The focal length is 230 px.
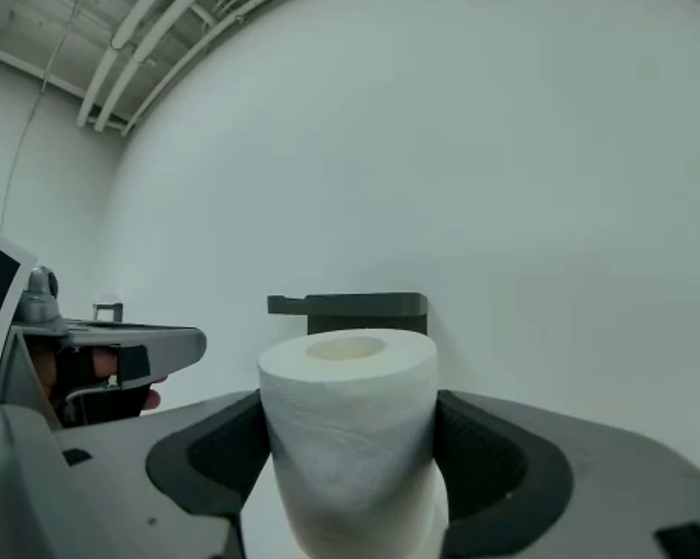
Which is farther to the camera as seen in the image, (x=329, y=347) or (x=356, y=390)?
(x=329, y=347)

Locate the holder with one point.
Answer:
(349, 312)

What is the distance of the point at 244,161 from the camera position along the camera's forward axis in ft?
1.492

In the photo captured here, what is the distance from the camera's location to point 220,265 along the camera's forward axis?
443mm

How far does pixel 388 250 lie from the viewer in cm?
29.7

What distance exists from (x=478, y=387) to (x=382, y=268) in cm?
18.9

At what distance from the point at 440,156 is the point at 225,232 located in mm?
432

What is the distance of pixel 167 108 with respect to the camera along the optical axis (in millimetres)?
937

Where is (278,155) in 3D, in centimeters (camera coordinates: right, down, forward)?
(-14.2, -24.6, 40.7)

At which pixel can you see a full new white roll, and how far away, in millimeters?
(349, 443), 74 millimeters

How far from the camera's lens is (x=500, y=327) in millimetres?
233

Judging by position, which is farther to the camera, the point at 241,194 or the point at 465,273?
the point at 241,194

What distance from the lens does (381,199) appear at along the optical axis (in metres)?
0.308

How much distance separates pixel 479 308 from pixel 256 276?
1.152ft

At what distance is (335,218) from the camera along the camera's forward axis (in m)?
0.335

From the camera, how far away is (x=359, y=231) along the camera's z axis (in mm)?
317

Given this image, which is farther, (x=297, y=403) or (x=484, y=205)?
(x=484, y=205)

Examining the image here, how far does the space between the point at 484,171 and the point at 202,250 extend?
1.888 ft

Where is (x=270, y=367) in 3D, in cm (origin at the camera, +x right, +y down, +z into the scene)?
(-3.1, 3.5, 8.5)
